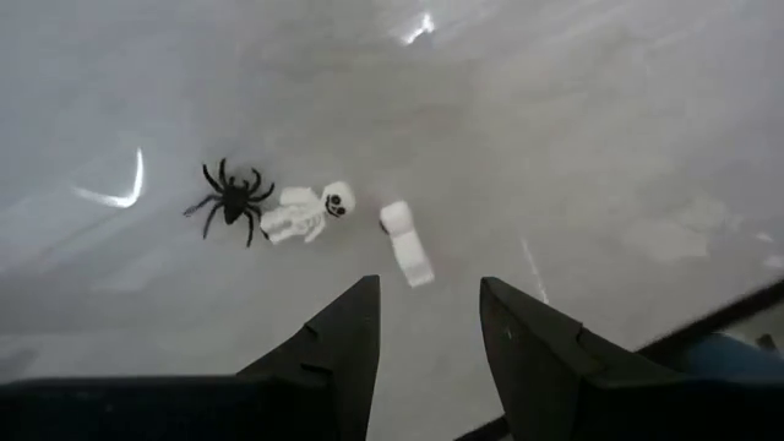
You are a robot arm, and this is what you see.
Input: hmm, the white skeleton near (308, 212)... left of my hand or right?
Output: left
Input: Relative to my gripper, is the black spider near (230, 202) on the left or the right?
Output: left
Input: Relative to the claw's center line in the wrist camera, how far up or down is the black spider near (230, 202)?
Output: up 1.4 centimetres
